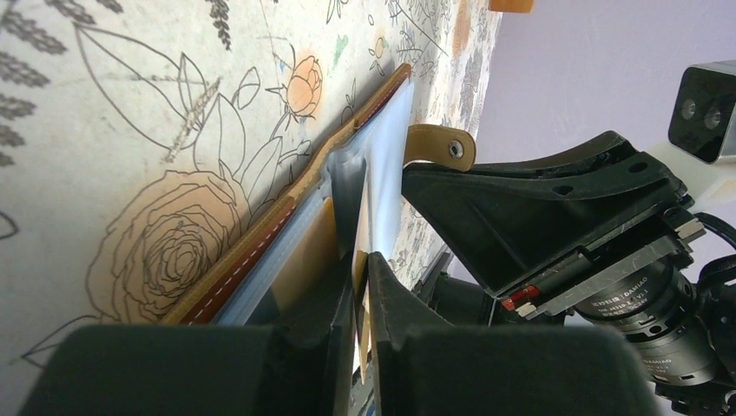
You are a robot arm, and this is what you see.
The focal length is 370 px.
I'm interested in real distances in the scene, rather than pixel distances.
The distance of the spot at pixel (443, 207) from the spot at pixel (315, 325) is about 14 cm.
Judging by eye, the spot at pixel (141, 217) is 6 cm from the camera.
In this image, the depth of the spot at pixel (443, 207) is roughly 20 cm.
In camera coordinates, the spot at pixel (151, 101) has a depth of 6 cm.
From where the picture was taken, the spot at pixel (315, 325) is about 8 cm away.
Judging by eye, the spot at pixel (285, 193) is 10 cm from the camera.
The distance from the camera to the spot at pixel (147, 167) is 6 cm.
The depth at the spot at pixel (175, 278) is 8 cm.
